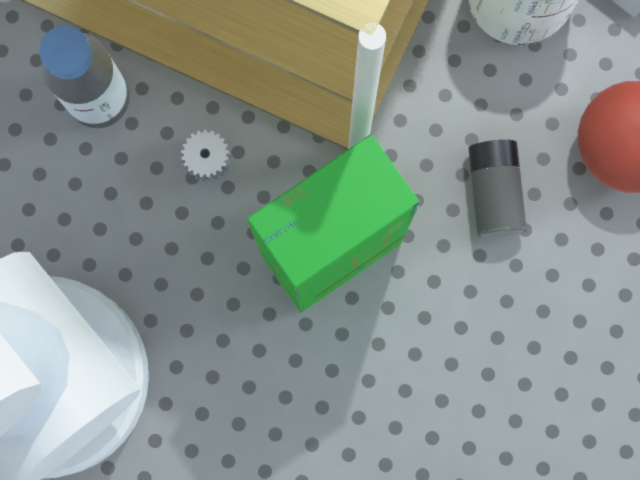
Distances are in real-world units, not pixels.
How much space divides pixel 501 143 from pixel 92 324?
0.966ft

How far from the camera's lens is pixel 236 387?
88.6cm

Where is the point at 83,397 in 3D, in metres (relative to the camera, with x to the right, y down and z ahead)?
(-0.134, 0.090, 0.749)

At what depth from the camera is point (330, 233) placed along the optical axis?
71.6 cm

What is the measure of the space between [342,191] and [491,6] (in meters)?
0.216

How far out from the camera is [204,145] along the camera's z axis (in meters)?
0.890

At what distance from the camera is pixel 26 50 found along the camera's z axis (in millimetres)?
917

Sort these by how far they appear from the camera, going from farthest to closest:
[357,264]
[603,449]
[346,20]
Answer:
[603,449]
[357,264]
[346,20]

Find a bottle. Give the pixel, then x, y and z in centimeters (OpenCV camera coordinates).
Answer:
[83,77], at (-14.5, -10.0, 80.9)

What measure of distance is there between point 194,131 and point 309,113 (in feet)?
0.264

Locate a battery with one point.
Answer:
(497, 188)

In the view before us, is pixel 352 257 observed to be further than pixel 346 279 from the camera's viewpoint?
No

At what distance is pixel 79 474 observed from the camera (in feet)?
2.884

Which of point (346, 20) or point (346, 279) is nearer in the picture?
point (346, 20)

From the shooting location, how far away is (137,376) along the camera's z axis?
2.799ft

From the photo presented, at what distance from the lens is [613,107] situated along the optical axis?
2.779ft

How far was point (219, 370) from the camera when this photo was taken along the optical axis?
2.913 ft

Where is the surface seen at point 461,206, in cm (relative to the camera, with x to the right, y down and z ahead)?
(9.7, -2.3, 90.2)

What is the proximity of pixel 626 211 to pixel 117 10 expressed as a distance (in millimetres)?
377
